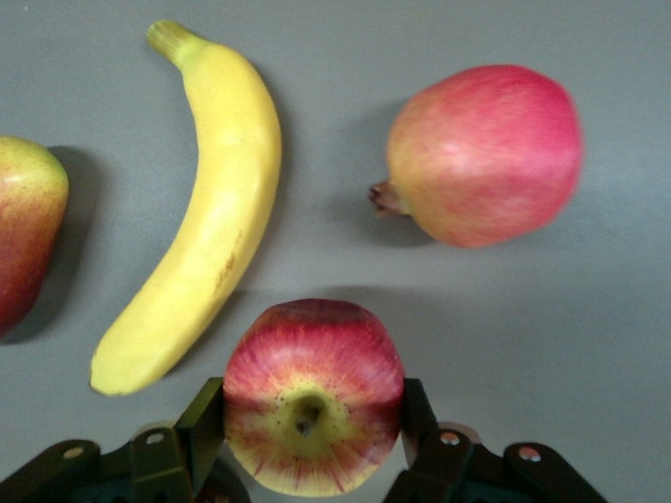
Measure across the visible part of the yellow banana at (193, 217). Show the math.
Actual span ≈ 16.1 cm
Endpoints: (167, 371), (223, 46)
Apparent span = √((223 − 167)² + (371 − 46)²) = 330 px
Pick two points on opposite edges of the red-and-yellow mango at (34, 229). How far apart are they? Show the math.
Actual span ≈ 8.2 cm
Endpoints: (34, 143), (34, 303)
Apparent span = 303 − 143 = 160 px
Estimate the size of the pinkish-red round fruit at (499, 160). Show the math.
Actual span ≈ 7.3 cm
Endpoints: (393, 124), (576, 186)
Apparent span = √((576 − 393)² + (186 − 124)²) = 193 px
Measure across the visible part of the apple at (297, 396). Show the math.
Actual span ≈ 6.1 cm
Endpoints: (223, 390), (401, 406)
Apparent span = √((401 − 223)² + (406 − 390)²) = 179 px
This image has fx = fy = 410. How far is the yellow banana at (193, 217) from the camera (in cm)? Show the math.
Distance = focal length × actual span ÷ apparent span = 410 × 16.1 ÷ 330 = 20.0 cm
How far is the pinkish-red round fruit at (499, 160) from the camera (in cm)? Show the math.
Distance = focal length × actual span ÷ apparent span = 410 × 7.3 ÷ 193 = 15.5 cm
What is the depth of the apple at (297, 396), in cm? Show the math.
Distance = focal length × actual span ÷ apparent span = 410 × 6.1 ÷ 179 = 14.0 cm
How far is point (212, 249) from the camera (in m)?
0.184
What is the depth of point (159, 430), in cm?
11.6
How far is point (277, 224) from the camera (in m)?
0.220
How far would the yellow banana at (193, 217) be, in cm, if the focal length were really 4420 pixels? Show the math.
Distance = focal length × actual span ÷ apparent span = 4420 × 16.1 ÷ 330 = 215.6 cm
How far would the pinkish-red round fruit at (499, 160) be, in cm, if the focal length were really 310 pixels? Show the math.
Distance = focal length × actual span ÷ apparent span = 310 × 7.3 ÷ 193 = 11.7 cm
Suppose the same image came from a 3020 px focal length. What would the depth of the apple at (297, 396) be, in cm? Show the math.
Distance = focal length × actual span ÷ apparent span = 3020 × 6.1 ÷ 179 = 102.9 cm
